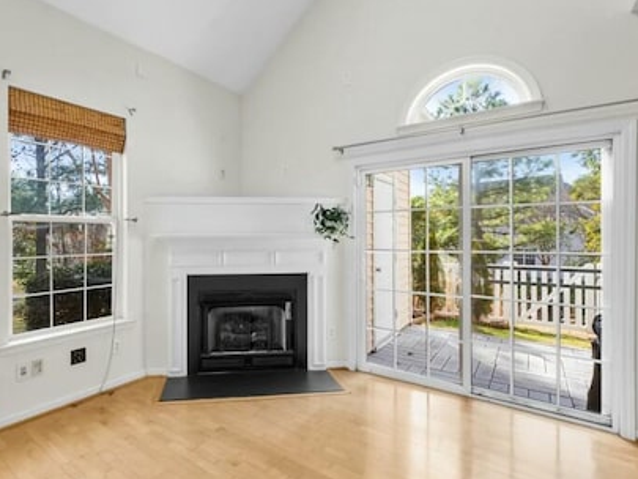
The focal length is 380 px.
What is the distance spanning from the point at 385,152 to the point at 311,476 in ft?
8.32

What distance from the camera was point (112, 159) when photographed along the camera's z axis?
3012 mm

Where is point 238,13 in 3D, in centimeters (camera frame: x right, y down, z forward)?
(-78, -212, 344)

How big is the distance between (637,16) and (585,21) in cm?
25

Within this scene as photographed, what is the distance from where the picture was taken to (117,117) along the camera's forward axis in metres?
2.94

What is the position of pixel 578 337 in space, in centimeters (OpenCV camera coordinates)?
(174, 68, 307)

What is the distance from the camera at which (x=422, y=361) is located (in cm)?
359

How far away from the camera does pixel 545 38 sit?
2948 mm

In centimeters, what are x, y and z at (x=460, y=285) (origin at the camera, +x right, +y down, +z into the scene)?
(109, 37, 338)

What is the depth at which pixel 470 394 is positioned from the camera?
332 cm

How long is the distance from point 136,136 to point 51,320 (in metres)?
1.67

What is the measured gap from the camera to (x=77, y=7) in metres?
2.56

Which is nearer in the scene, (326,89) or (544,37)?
(544,37)

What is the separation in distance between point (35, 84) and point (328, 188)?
2.56 m

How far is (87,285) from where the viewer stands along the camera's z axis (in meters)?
2.85

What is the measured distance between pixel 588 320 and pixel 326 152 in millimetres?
2358

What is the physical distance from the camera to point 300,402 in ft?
9.86

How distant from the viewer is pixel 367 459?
231 centimetres

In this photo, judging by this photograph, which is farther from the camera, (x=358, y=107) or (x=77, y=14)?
(x=358, y=107)

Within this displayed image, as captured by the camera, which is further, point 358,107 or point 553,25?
point 358,107

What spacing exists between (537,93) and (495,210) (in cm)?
86
